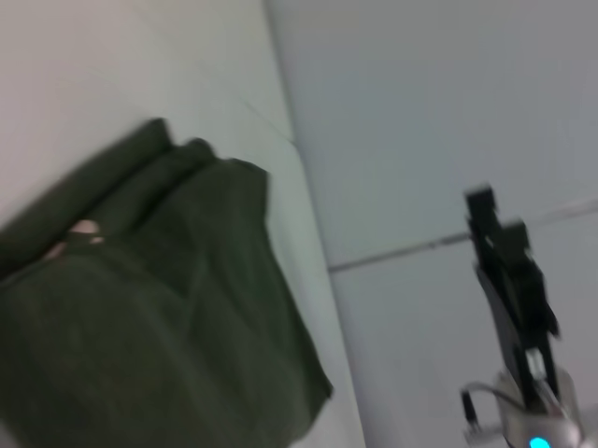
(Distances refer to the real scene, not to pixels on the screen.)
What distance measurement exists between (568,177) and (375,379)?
340mm

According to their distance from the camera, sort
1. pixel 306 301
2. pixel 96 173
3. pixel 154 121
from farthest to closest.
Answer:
pixel 306 301 → pixel 154 121 → pixel 96 173

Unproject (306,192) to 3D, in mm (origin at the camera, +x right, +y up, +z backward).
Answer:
(19, 47, -783)

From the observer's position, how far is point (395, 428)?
71.8 cm

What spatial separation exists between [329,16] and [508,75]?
256 mm

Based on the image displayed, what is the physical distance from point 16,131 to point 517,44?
627mm

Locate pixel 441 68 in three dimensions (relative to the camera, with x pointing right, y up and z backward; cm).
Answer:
(19.2, 20.5, -74.2)

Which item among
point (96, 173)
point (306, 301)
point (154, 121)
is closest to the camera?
point (96, 173)

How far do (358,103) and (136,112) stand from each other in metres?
0.437

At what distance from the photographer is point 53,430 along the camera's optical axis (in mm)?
220

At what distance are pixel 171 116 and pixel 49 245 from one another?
0.649 feet

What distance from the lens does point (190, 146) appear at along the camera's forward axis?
0.431 meters

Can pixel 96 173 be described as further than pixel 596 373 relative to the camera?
No

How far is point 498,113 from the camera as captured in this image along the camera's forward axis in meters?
0.713

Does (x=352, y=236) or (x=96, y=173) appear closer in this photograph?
(x=96, y=173)

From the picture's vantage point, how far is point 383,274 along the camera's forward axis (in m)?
0.739

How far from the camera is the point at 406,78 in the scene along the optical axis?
0.756 meters

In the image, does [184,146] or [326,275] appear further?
[326,275]

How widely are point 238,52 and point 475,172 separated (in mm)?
324

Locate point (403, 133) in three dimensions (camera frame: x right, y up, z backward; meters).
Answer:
(0.145, 0.124, -0.750)

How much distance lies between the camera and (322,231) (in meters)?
0.773

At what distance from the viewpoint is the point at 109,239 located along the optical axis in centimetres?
31.0

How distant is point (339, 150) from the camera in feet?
2.548
